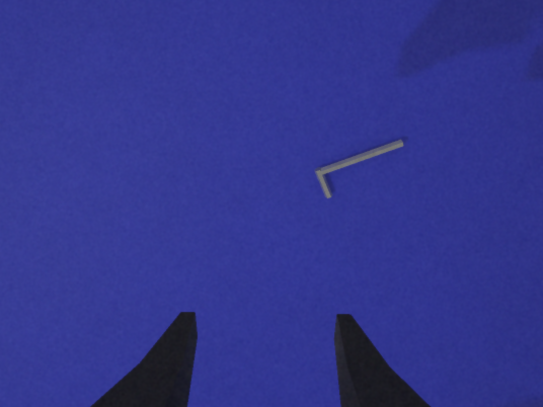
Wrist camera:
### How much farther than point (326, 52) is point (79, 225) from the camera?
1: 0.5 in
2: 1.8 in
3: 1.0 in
2: 1.8 in

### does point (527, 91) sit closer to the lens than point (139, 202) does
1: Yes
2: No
1: Yes

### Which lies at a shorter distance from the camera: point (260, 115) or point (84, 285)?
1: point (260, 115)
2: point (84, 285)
1: point (260, 115)

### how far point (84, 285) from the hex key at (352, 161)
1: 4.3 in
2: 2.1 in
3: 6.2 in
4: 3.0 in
3: 6.2 in

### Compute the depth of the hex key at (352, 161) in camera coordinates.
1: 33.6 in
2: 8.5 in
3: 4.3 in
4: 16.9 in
2: 8.5 in

